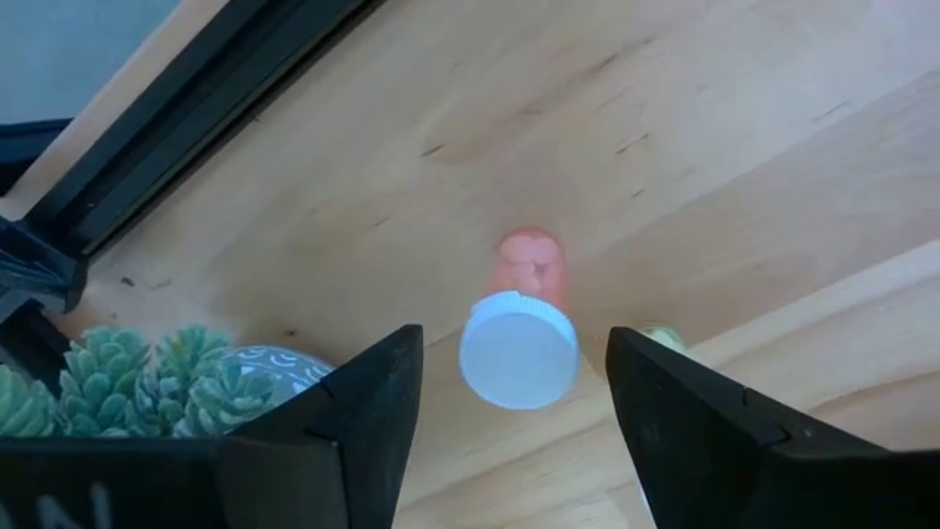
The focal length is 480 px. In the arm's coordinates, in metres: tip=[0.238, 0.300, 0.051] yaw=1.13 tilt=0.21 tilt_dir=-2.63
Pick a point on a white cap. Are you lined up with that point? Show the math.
White cap: pixel (520, 338)
Going straight down, the gripper lands at: (518, 351)
Gap right in the picture ≈ 0.001 m
Gap up in the picture ≈ 0.006 m
Picture right, in the arm's axes = (cos(yaw), sin(yaw)) = (cos(1.13), sin(1.13)) = (0.427, 0.904)
Picture up, in the arm's axes = (-sin(yaw), cos(yaw)) = (-0.904, 0.427)
Move = gap right · picture right + gap up · picture up = 0.001 · (0.427, 0.904) + 0.006 · (-0.904, 0.427) = (-0.005, 0.003) m
New position = tip + move = (0.238, 0.300) + (-0.005, 0.003) = (0.233, 0.303) m
Length of the move = √((-0.005)² + 0.003²) = 0.006 m
Lined up (within 0.02 m)? 0.006 < 0.02, so yes
